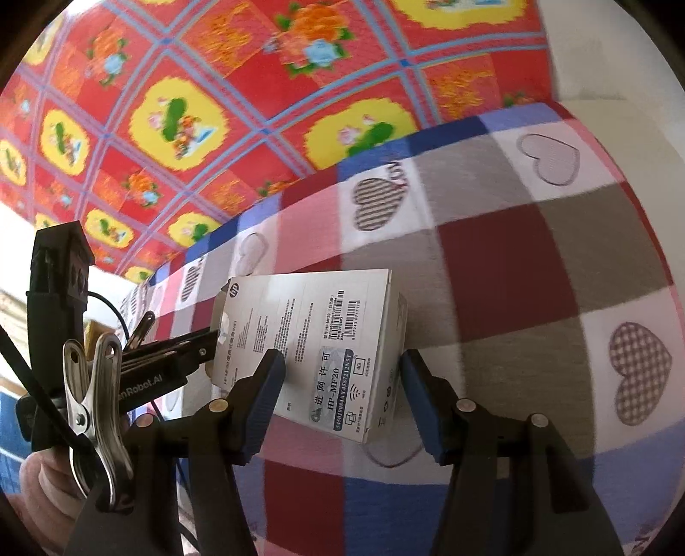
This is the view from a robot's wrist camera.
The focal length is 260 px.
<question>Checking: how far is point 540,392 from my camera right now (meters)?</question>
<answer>Around 0.097 meters</answer>
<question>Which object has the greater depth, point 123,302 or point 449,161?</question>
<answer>Point 123,302</answer>
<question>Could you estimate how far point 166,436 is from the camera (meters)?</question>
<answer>Around 0.060 meters</answer>
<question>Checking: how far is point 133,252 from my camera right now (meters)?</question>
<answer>Around 0.405 meters</answer>
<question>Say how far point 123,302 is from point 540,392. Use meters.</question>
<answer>Around 0.889 meters</answer>
